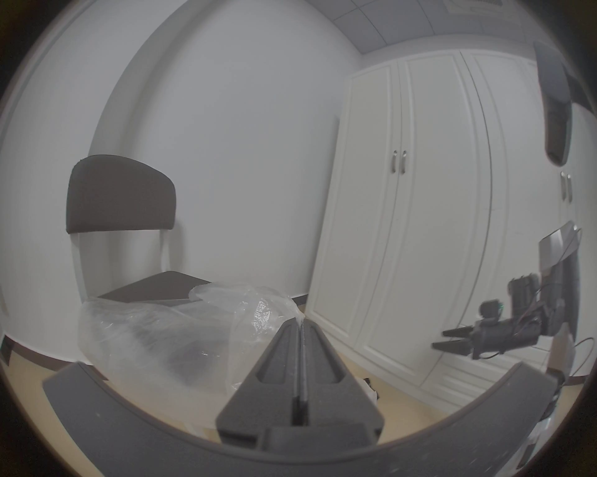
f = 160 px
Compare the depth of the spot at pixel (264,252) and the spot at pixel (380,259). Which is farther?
The spot at pixel (264,252)

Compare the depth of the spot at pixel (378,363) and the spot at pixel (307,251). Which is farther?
The spot at pixel (307,251)

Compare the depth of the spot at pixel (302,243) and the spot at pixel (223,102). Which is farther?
The spot at pixel (302,243)

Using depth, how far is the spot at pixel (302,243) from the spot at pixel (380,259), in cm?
59.1cm

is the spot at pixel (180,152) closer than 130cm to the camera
Yes

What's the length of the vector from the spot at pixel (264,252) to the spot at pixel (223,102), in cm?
86.7cm

